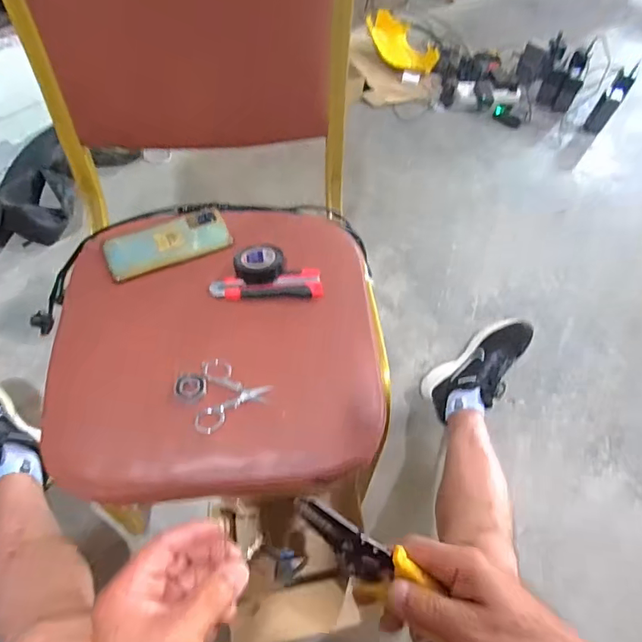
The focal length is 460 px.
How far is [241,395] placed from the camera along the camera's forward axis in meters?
0.51

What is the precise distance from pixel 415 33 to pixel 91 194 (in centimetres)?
144.3

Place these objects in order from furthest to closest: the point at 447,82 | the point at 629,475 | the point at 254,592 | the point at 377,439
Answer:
the point at 447,82 > the point at 629,475 > the point at 254,592 > the point at 377,439

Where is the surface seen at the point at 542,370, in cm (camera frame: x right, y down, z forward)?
(50.4, 11.1, 104.2)

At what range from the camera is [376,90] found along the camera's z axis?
147.4 cm

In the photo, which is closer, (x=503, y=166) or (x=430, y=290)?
(x=430, y=290)

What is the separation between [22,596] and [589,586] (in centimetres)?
89.2

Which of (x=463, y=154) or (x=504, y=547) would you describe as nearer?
(x=504, y=547)

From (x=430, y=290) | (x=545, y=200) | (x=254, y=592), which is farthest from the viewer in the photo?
(x=545, y=200)

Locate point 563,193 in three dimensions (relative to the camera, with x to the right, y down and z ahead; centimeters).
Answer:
(67.9, -35.6, 127.2)

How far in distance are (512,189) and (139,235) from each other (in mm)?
1068

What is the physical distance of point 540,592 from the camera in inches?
32.58

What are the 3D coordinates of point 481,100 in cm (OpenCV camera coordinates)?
(51.1, -70.2, 144.6)

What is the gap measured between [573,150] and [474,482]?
1.19 meters

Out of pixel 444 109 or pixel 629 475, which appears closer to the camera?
pixel 629 475

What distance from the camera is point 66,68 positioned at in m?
0.55

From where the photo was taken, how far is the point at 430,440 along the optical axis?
3.097ft

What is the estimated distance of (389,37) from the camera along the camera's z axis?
1574 mm

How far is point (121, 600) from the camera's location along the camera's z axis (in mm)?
285

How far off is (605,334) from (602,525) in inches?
17.69

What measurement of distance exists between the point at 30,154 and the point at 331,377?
110.0 centimetres

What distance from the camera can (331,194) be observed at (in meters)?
0.71

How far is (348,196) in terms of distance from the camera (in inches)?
49.71
